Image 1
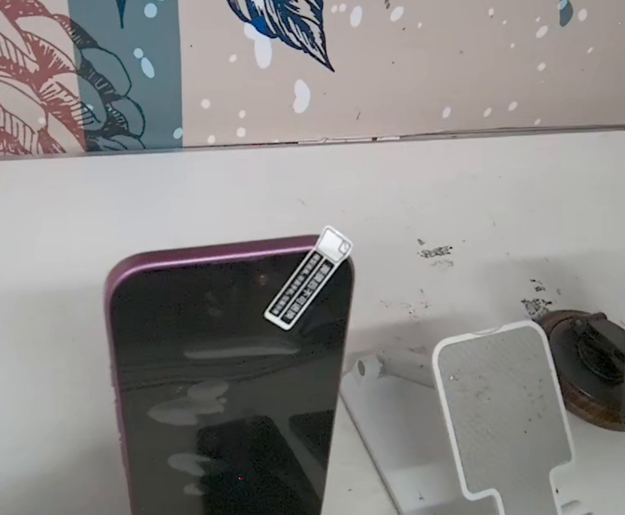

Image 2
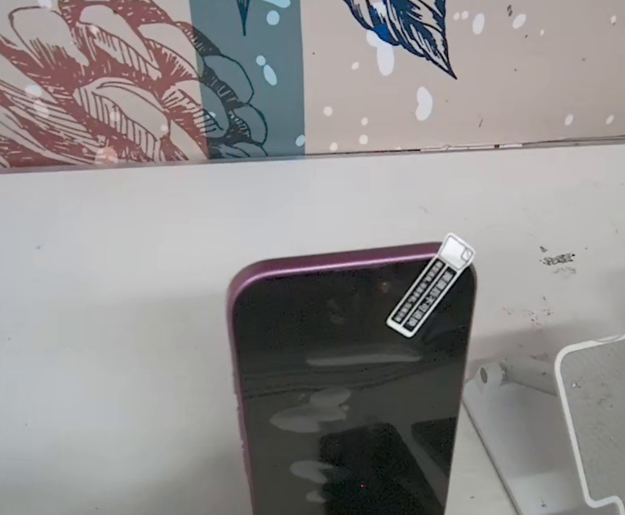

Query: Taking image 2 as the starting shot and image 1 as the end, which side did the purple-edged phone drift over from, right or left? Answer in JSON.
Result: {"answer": "right"}
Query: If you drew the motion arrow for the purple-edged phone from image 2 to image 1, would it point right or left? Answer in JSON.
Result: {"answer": "left"}
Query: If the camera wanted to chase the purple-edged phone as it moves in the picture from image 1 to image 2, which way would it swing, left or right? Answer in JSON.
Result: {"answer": "right"}
